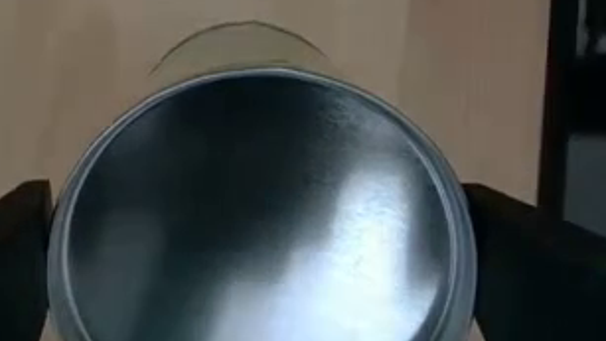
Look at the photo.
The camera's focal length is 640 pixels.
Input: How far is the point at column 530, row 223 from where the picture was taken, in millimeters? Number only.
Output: 96
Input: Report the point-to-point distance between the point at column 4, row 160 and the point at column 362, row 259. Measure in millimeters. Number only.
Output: 173
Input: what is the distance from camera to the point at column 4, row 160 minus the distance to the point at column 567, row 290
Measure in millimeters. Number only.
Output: 145
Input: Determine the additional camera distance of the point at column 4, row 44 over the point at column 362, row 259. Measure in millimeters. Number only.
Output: 114
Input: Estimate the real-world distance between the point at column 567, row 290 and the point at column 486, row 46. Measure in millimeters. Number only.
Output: 377
